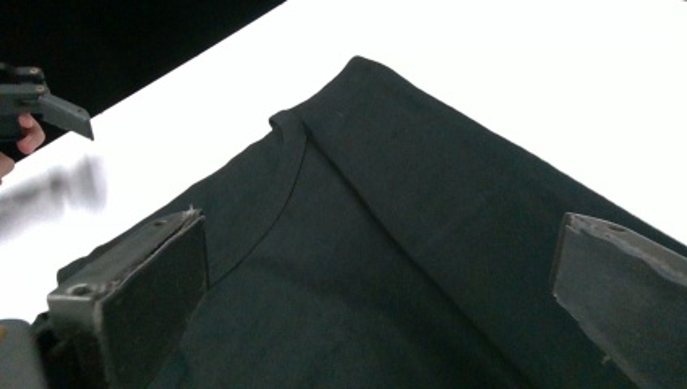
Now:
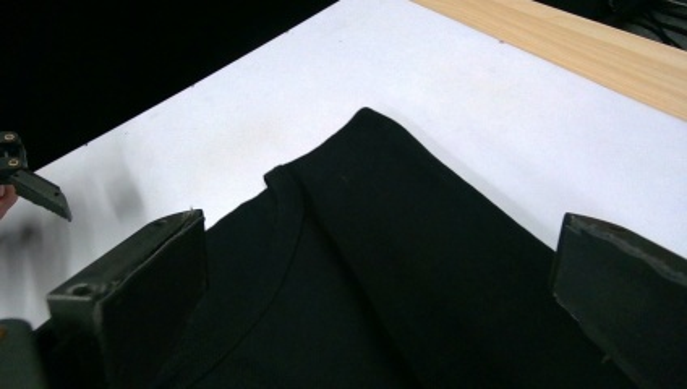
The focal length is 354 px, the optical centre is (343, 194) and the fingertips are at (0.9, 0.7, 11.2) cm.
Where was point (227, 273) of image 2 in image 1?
[239, 198]
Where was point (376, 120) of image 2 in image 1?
[368, 65]
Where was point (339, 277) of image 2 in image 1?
[340, 188]
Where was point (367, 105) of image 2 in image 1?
[358, 54]
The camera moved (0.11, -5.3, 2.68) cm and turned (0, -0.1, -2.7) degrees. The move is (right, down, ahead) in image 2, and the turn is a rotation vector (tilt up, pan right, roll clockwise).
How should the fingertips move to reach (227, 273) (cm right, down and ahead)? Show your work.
Same point in image 1: (239, 198)
Lens distortion: small
With the camera's turn undone = (239, 198) rotated by (0, 0.1, 2.7) degrees = (240, 193)
Disparity in y = 193 - 273 = -80 px
Pixels from centre = 193 - 194 = -1 px
Depth = (focal length × move down - pixels from centre × move ahead) / disparity = (354 × (-5.3) - (-1) × 2.68) / (-80) = (-1876.2 - (-2.68)) / (-80) = -1873.52 / (-80) = 23.4 cm
Right of the camera = (x - centre x) × depth / focal length = (227 - 343) × 23.4 / 354 = -7.7 cm
Down from the camera = (y - centre y) × depth / focal length = (273 - 194) × 23.4 / 354 = 5.2 cm
From the fingertips = (right, down, depth) - fingertips = (-7.7, 5.2, 23.4) - (0.9, 0.7, 11.2) = (-8.6, 4.5, 12.2) cm
Between the fingers? no
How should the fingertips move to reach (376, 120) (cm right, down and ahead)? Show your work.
Same point in image 1: (368, 65)
Lens distortion: small
With the camera's turn undone = (368, 65) rotated by (0, 0.1, 2.7) degrees = (375, 66)
Disparity in y = 66 - 120 = -54 px
Pixels from centre = 66 - 194 = -128 px
Depth = (focal length × move down - pixels from centre × move ahead) / disparity = (354 × (-5.3) - (-128) × 2.68) / (-54) = (-1876.2 - (-343.04)) / (-54) = -1533.16 / (-54) = 28.4 cm
Right of the camera = (x - centre x) × depth / focal length = (376 - 343) × 28.4 / 354 = 2.6 cm
Down from the camera = (y - centre y) × depth / focal length = (120 - 194) × 28.4 / 354 = -5.9 cm
From the fingertips = (right, down, depth) - fingertips = (2.6, -5.9, 28.4) - (0.9, 0.7, 11.2) = (1.7, -6.6, 17.2) cm
Between the fingers? no
